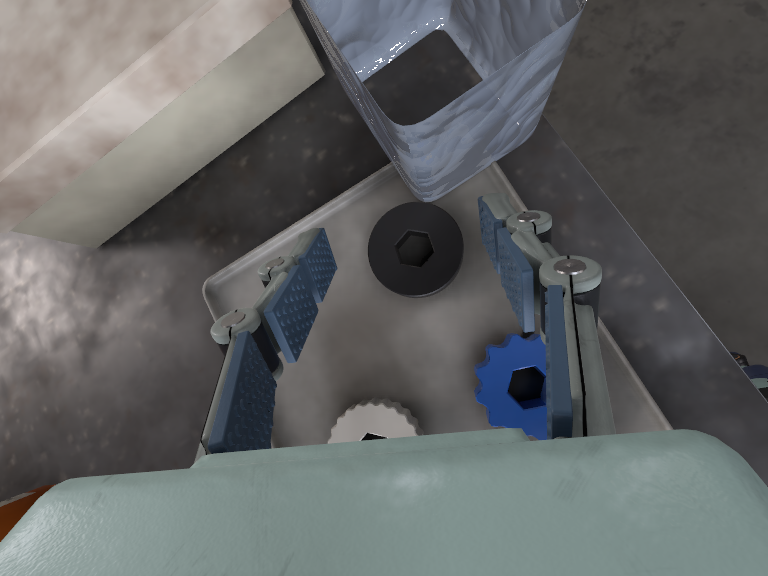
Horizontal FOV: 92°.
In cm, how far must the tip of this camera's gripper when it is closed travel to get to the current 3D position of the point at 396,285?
5.4

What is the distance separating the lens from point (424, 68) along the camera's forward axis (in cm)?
25.0

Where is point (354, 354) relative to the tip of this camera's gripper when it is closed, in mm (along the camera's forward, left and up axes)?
(68, 27, -60)

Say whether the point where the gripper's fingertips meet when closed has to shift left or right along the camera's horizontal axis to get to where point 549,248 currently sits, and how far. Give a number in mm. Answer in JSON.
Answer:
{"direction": "right", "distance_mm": 50}

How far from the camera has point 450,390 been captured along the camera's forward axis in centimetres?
22.3

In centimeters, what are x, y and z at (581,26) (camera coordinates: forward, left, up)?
(113.7, -60.9, 80.6)

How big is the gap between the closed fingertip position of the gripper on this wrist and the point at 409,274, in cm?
5.2

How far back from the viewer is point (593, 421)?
7.0 centimetres

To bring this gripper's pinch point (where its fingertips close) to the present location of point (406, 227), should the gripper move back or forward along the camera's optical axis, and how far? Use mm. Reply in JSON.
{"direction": "forward", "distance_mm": 54}

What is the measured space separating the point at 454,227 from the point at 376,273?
5.4 cm

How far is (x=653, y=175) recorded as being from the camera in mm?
1059

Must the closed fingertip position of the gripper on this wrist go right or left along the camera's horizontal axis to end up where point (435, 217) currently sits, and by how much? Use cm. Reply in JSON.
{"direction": "right", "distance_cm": 2.3}

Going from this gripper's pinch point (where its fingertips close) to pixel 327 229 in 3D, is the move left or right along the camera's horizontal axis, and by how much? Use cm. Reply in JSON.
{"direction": "left", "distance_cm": 4.6}

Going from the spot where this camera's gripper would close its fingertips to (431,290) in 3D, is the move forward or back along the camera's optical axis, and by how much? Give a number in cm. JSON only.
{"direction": "forward", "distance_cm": 4.8}

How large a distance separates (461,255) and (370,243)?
0.182 feet

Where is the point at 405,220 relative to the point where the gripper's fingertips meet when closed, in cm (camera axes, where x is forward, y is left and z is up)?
(5.5, -0.5, 2.4)

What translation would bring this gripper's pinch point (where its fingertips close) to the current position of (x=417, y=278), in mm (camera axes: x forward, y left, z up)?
(50, -12, -11)

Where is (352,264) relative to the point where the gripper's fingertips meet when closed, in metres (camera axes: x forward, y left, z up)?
(0.074, 0.029, -0.001)

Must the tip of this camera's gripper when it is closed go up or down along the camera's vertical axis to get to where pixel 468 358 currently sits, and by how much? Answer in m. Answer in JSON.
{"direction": "down", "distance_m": 0.060}

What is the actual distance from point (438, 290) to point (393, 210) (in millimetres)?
56
